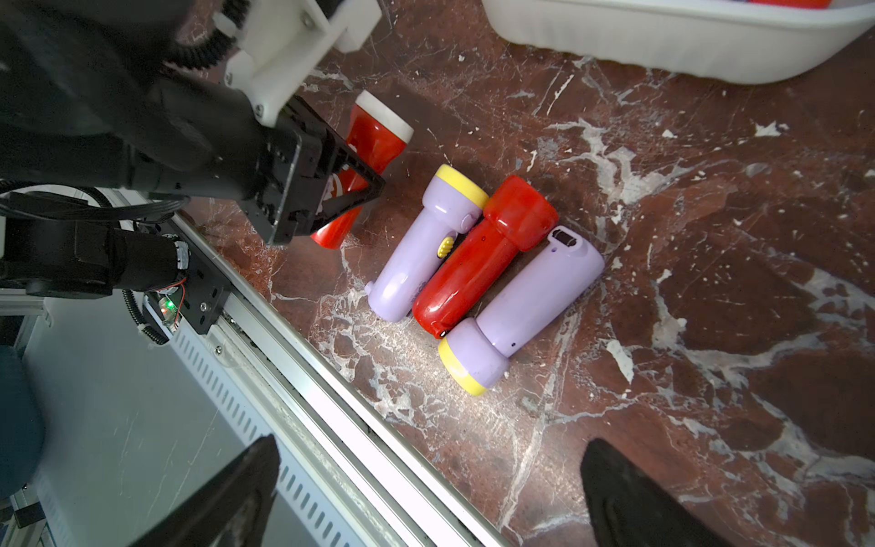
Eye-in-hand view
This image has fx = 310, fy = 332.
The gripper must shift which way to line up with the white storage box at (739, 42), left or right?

right

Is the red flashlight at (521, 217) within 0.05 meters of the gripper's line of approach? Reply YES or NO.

NO

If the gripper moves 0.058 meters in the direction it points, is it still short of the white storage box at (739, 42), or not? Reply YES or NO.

YES

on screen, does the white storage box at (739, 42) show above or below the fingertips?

above

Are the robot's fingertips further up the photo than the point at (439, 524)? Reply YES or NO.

YES

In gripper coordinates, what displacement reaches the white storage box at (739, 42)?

right 163 millimeters, up 118 millimeters, forward 134 millimeters

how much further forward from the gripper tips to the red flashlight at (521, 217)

134 millimeters

